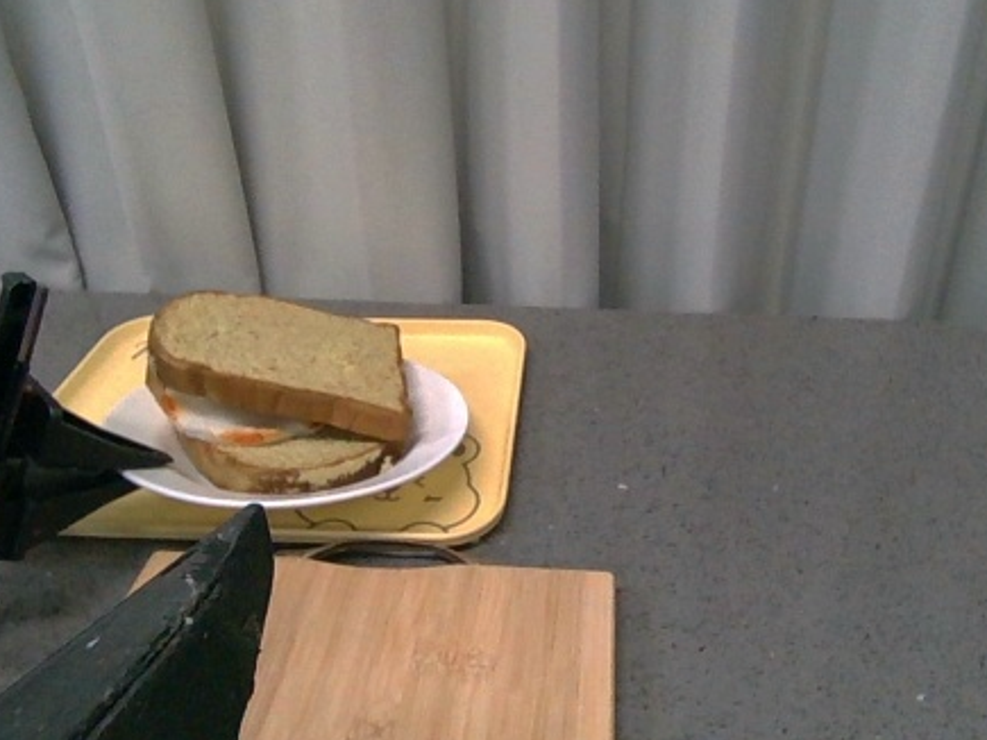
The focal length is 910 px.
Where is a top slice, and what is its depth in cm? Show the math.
Location: (264, 355)
Edge pixels: (150, 328), (404, 387)
Size in pixels = √((404 − 150)² + (387 − 328)²) = 261 px
Physical size ≈ 14.3 cm
Distance from the camera = focal length × physical size / size in pixels = 910 × 14.3 / 261 = 49.9 cm
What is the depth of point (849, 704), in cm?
40.5
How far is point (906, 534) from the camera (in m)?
0.498
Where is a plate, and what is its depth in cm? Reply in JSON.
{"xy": [441, 411], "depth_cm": 53.7}
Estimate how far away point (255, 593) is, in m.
0.095
